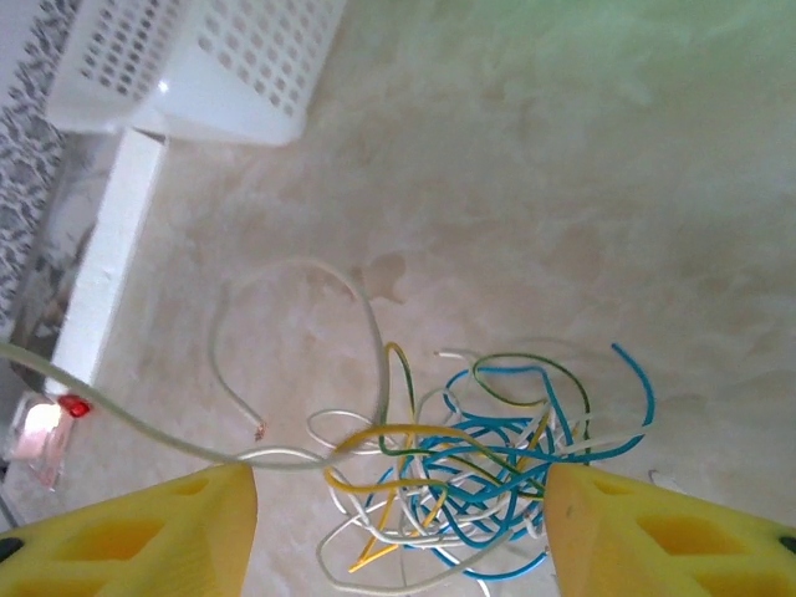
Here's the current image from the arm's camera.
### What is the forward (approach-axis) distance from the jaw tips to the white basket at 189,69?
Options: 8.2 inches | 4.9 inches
8.2 inches

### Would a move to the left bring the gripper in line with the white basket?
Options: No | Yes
Yes

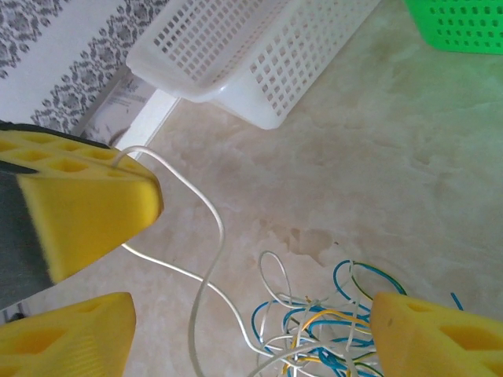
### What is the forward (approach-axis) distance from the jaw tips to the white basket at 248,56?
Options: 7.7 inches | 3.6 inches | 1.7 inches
7.7 inches

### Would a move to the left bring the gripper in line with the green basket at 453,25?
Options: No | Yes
No

